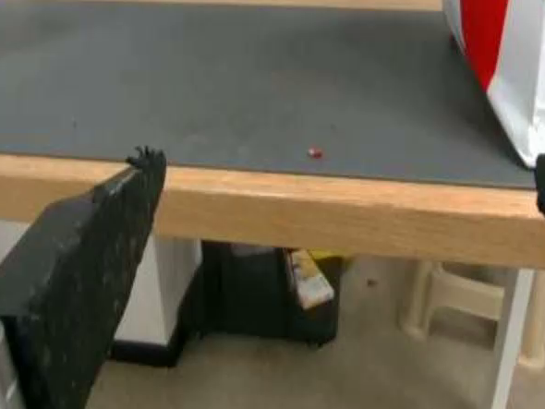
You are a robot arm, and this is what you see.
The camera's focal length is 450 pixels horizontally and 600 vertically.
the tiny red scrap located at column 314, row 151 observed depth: 26.7 centimetres.
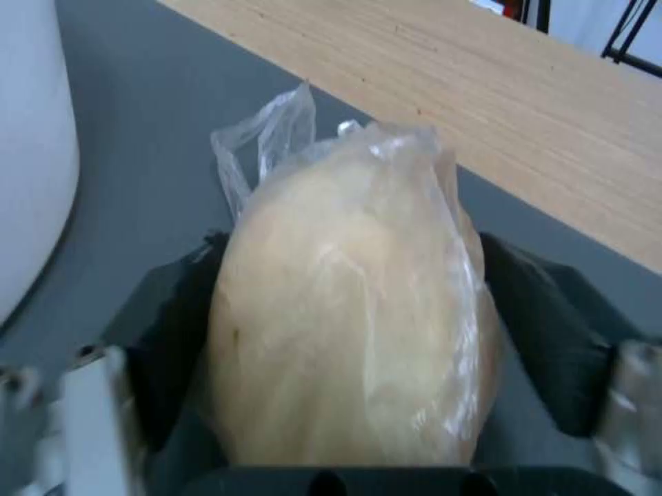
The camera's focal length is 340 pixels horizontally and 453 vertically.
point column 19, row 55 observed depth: 9.7 centimetres.
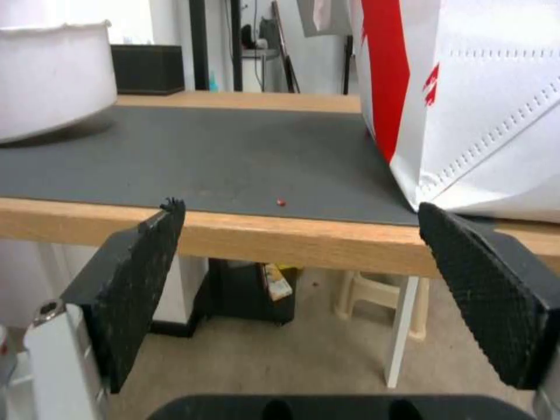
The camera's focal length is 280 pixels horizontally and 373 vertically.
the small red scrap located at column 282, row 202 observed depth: 26.8 centimetres.
